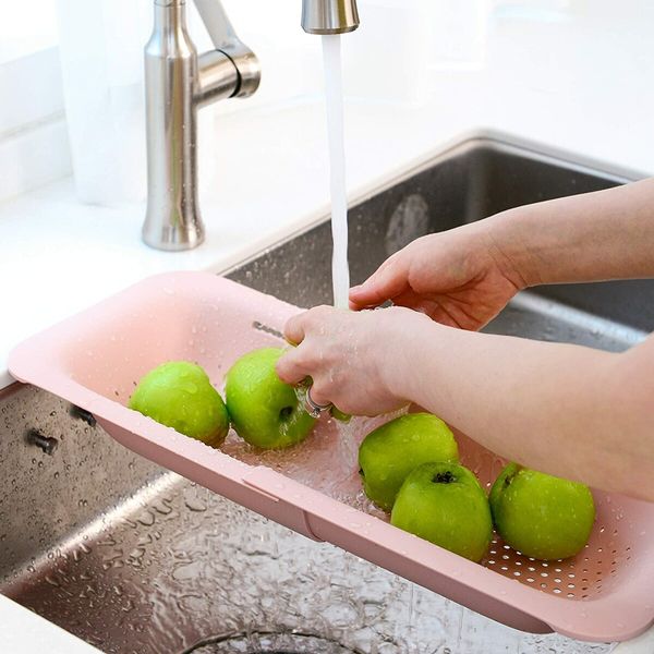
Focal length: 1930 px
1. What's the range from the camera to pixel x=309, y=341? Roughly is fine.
About 1.4 meters.
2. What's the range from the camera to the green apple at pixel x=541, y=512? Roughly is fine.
About 1.3 meters.
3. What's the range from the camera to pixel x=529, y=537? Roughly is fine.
About 1.3 meters.
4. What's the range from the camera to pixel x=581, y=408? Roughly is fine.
About 1.2 meters.
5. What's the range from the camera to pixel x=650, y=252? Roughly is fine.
About 1.4 meters.
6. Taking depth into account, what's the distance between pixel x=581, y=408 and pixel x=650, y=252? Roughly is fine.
Just about 0.3 meters.
